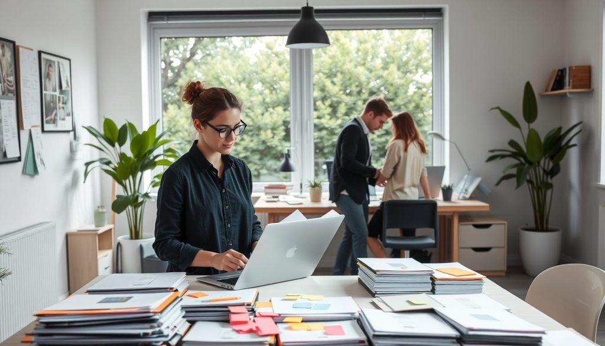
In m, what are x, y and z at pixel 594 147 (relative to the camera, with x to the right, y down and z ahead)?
(2.47, -0.21, 4.95)

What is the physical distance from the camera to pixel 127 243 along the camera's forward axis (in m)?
4.98

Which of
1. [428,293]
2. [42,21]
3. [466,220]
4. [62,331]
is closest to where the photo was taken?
[62,331]

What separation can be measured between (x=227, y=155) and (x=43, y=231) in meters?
2.29

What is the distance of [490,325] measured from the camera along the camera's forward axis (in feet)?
5.06

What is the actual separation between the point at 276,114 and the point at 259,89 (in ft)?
0.99

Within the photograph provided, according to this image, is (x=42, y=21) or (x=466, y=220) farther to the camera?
(x=466, y=220)

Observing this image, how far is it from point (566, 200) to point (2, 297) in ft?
15.5

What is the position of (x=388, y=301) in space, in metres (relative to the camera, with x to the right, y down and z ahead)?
(0.27, 0.40, 1.84)

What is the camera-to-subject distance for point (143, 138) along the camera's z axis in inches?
191

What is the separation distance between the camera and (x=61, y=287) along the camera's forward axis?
4.63 meters

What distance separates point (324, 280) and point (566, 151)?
385cm

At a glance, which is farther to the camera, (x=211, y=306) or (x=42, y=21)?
(x=42, y=21)

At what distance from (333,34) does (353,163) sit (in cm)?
184

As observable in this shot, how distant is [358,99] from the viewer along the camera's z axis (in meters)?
5.81

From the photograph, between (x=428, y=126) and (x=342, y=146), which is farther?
(x=428, y=126)

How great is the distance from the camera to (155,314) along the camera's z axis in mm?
1493

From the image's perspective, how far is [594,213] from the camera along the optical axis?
5.00 m

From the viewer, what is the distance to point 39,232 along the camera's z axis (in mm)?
3975

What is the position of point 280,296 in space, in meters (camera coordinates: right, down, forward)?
(-0.07, 0.41, 1.96)

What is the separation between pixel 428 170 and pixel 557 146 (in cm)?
119

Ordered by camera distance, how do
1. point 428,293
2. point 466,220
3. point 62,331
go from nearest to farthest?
point 62,331, point 428,293, point 466,220

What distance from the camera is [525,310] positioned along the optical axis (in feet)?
6.12
